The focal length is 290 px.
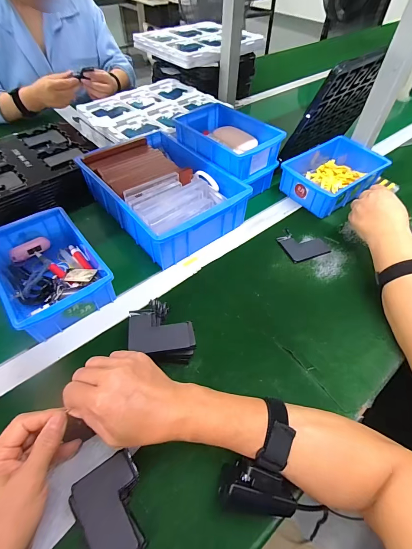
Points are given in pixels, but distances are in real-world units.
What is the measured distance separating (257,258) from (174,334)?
210 millimetres

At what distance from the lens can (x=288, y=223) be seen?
1.844 feet

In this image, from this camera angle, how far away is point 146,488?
0.298 metres

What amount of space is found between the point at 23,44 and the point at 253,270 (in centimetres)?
88.4

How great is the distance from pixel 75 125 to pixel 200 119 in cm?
38.6

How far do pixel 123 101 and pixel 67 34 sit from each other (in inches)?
12.28

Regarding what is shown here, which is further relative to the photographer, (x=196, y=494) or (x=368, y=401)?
(x=368, y=401)

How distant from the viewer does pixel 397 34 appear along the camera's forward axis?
19.14 inches

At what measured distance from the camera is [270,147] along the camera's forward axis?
0.540m

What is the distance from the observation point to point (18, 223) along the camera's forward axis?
46.2cm

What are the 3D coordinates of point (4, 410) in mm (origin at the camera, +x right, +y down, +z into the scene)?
(-254, 171, 361)

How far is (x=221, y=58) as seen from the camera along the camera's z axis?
777 mm

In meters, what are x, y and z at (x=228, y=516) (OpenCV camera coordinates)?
(0.022, 0.242, 0.285)

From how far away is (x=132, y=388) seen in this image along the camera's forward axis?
0.853 ft

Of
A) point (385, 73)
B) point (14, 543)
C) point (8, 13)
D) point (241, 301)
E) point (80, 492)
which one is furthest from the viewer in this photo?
point (8, 13)

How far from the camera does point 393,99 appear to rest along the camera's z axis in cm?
54.2

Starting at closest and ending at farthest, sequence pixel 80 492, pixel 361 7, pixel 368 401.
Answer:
1. pixel 80 492
2. pixel 368 401
3. pixel 361 7

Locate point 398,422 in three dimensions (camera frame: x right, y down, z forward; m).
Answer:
(0.367, 0.282, 0.543)

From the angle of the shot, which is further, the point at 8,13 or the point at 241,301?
the point at 8,13

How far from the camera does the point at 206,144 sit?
54.0 cm

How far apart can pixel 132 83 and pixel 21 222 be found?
28.04 inches

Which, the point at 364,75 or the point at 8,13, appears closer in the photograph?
the point at 364,75

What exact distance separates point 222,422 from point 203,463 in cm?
8.3
